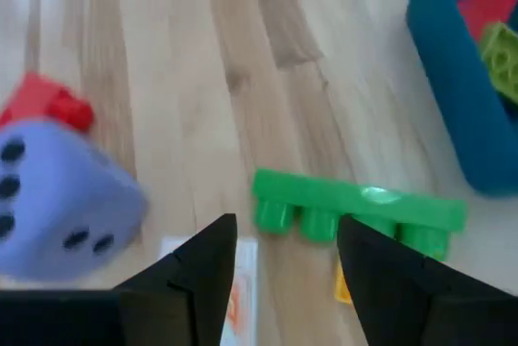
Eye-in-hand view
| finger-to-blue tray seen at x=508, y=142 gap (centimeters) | 13.2 |
